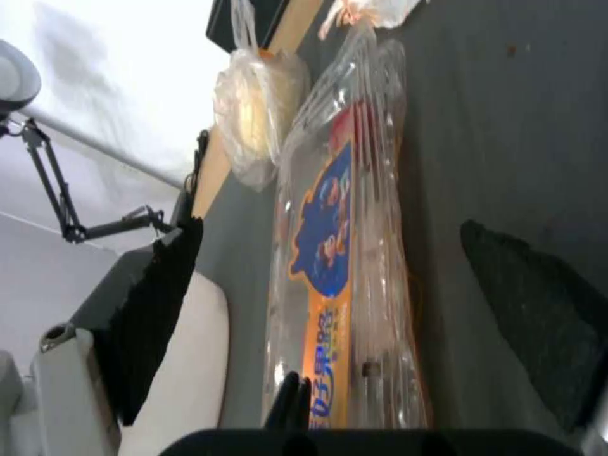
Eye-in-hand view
Input: What is the distance between the camera and point x=111, y=292?
Output: 8.2 centimetres, roughly.
Input: Between point x=301, y=46 and point x=460, y=180, how far is it?
Output: That's roughly 26.6 centimetres.
Input: How far is point x=170, y=208 to point x=494, y=361?
Output: approx 102.0 centimetres
Input: At what distance from the camera does point x=445, y=405 appear?
Output: Estimated at 12.8 centimetres.
